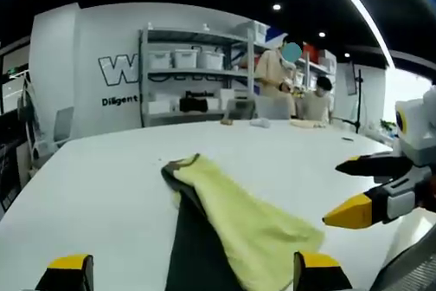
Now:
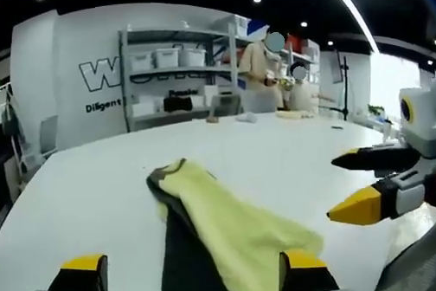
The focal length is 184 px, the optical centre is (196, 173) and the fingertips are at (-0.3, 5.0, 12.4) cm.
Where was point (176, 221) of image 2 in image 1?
[187, 207]
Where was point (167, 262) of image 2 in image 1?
[176, 243]
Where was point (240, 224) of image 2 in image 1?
[248, 216]
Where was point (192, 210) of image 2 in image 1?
[204, 199]
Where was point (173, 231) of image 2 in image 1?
[184, 216]
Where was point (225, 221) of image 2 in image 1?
[235, 211]
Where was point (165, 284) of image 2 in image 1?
[173, 261]
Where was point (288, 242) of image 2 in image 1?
[292, 235]
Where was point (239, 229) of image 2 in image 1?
[247, 220]
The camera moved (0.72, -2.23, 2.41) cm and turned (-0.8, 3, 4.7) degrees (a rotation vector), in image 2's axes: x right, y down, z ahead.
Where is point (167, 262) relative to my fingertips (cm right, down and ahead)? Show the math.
In image 1: (176, 243)
Lens distortion: too large to triangulate
Estimated depth ≈ 22.5 cm
Right of the camera ≈ -3.9 cm
Down from the camera ≈ 12.0 cm
From the fingertips = (right, down, depth) - fingertips = (-3.9, 12.0, 22.5) - (-0.3, 5.0, 12.4) = (-3.6, 7.0, 10.1) cm
Would closing now pinch that exact spot? no
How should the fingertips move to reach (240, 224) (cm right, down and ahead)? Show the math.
In image 1: (248, 216)
Lens distortion: too large to triangulate
Estimated depth ≈ 28.0 cm
Right of the camera ≈ 7.0 cm
Down from the camera ≈ 8.2 cm
From the fingertips = (right, down, depth) - fingertips = (7.0, 8.2, 28.0) - (-0.3, 5.0, 12.4) = (7.3, 3.2, 15.6) cm
Would closing now pinch that exact spot? no
